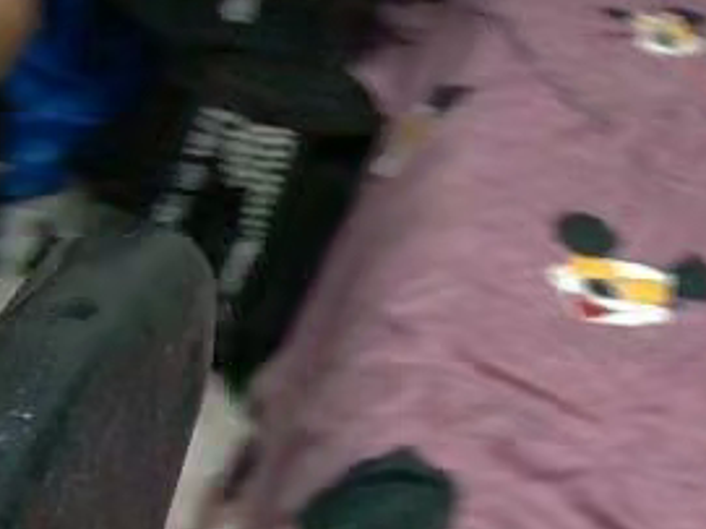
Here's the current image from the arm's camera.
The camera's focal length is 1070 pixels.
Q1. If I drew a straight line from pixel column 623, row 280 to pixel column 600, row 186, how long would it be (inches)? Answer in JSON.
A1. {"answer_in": 4.6}

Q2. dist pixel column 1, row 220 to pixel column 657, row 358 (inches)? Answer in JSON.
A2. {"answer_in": 31.1}

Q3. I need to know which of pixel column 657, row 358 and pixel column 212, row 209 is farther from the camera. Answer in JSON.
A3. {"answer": "pixel column 212, row 209"}

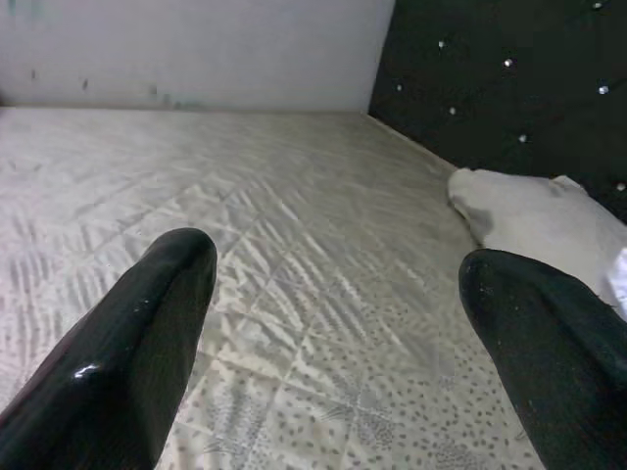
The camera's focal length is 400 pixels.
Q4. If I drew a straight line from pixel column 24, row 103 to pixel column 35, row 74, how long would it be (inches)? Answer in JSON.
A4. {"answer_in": 3.2}

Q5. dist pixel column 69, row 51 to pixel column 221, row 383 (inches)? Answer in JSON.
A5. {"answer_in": 40.0}

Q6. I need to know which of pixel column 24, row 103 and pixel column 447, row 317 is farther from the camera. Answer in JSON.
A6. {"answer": "pixel column 24, row 103"}

